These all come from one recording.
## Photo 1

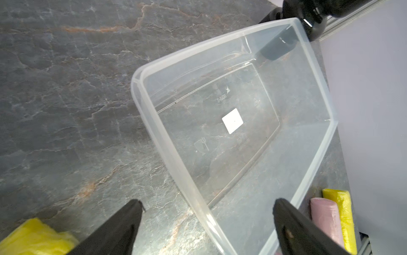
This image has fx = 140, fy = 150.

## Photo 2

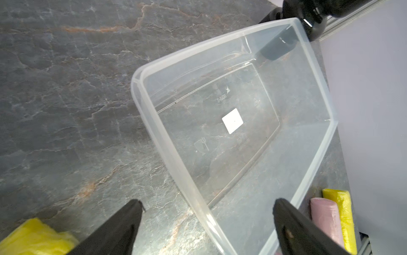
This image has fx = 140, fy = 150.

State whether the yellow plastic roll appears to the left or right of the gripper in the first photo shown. right
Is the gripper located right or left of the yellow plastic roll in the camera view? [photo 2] left
